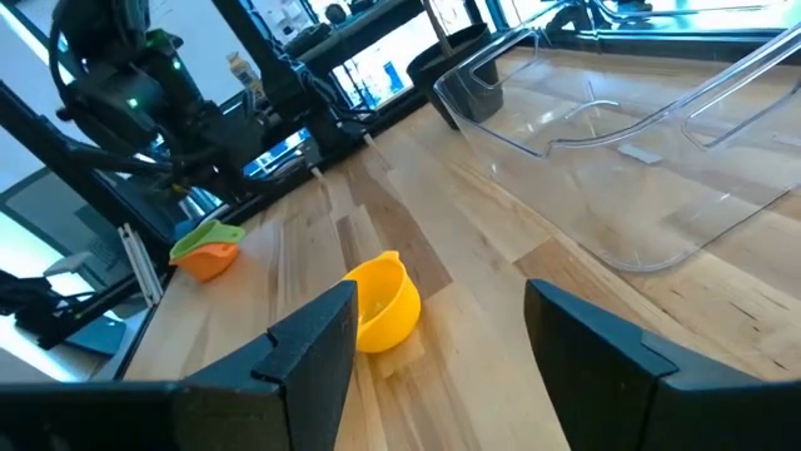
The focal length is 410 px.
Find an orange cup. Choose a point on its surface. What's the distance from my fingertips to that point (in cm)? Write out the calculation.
Where the fingertips would meet: pixel (447, 296), depth ~ 10.9 cm
Orange cup: pixel (207, 262), depth ~ 57.8 cm
Ahead = object depth - fingertip depth = 57.8 - 10.9 = 46.9 cm
Right of the fingertips ~ -29.8 cm
Down from the fingertips ~ 3.2 cm
Distance = sqrt(ahead**2 + right**2 + down**2) = sqrt(46.9**2 + (-29.8)**2 + 3.2**2) = 55.7 cm
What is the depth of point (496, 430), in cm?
21.9
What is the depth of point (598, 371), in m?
0.072
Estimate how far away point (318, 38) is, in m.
1.094
